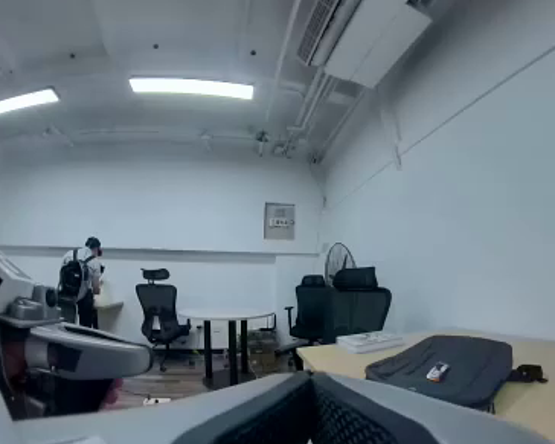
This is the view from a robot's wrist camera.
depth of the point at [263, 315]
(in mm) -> The depth is 1967 mm.
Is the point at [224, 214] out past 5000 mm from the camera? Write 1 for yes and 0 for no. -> 0
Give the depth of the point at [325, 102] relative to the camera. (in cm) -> 248.3 cm from the camera.
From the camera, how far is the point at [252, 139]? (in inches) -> Looks like 124.3 in.
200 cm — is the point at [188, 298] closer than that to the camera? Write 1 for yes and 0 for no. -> 0
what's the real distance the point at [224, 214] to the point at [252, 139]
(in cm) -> About 107.6 cm.
